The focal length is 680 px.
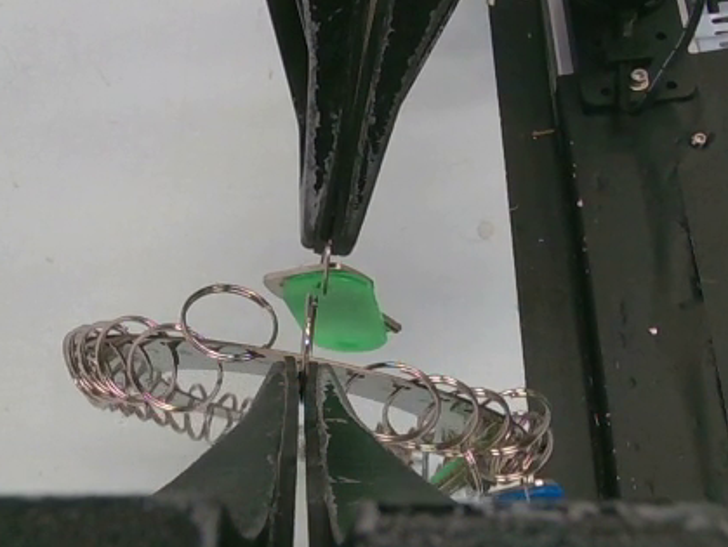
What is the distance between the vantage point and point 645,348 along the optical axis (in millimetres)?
393

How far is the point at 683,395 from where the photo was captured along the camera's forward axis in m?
0.381

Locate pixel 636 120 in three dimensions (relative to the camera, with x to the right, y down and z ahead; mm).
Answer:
(173, -97, 450)

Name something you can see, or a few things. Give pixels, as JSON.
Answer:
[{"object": "green-tagged key", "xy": [337, 311]}]

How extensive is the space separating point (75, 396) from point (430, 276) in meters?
0.245

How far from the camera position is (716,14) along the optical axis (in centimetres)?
47.7

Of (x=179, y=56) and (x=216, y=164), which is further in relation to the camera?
(x=179, y=56)

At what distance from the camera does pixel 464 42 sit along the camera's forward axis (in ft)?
1.647

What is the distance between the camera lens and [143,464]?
0.409 metres

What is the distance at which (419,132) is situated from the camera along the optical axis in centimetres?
47.7

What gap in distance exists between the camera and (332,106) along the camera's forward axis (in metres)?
0.133

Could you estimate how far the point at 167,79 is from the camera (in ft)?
1.735

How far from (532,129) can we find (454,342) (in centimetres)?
16.1

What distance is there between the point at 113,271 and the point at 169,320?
2.37 inches

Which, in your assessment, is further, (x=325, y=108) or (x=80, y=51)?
(x=80, y=51)

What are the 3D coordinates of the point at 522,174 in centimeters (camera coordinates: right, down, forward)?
(10.3, -6.5, 45.7)

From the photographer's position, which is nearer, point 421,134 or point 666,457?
point 666,457

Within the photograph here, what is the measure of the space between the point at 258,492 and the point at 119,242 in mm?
434
